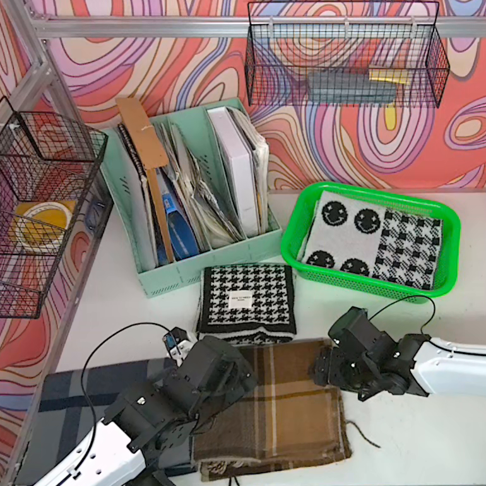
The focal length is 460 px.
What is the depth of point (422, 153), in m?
1.171
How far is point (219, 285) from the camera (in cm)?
97.3
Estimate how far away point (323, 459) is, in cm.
78.3
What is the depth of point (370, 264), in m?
1.016
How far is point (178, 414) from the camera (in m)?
0.546
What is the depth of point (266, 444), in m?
0.802
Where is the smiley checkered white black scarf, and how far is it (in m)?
(353, 235), 1.080 m
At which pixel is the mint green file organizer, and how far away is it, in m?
(193, 189), 0.928 m
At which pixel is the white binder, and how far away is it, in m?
(237, 143), 0.953 m
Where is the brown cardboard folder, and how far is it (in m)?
(154, 158), 0.814 m
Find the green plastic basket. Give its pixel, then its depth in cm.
(389, 242), 105.7 cm
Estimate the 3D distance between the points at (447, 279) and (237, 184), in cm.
47.9
